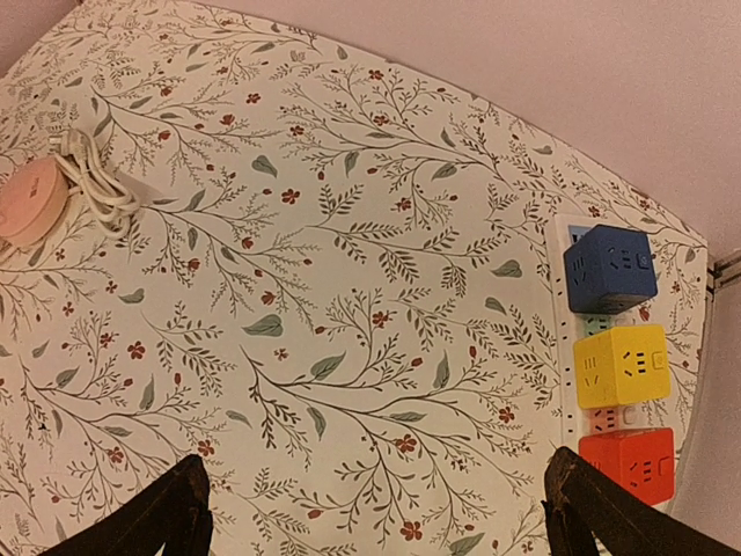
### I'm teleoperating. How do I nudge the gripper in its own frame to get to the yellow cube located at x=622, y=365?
The gripper should go 18.3 centimeters to the right, 7.5 centimeters down and 13.1 centimeters forward.

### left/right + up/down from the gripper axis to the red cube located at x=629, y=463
In the tool frame, pointing the fingers straight at the red cube located at x=629, y=463 calls for a shift of 18.4 centimeters to the right and 12.8 centimeters down.

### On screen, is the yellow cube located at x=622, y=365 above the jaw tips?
Yep.

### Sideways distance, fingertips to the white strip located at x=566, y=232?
Roughly 18.6 centimeters to the right.

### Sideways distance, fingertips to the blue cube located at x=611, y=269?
Roughly 18.8 centimeters to the right.

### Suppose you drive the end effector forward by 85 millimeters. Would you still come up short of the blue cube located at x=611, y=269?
Yep.

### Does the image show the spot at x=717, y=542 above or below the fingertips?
In the image, the spot at x=717, y=542 is below the fingertips.

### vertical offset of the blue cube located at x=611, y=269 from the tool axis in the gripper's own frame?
The TCP, moving up or down in the gripper's own frame to center on the blue cube located at x=611, y=269, needs to go 2.2 centimeters down.

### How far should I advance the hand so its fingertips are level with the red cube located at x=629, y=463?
8.0 centimeters from the fingertips.

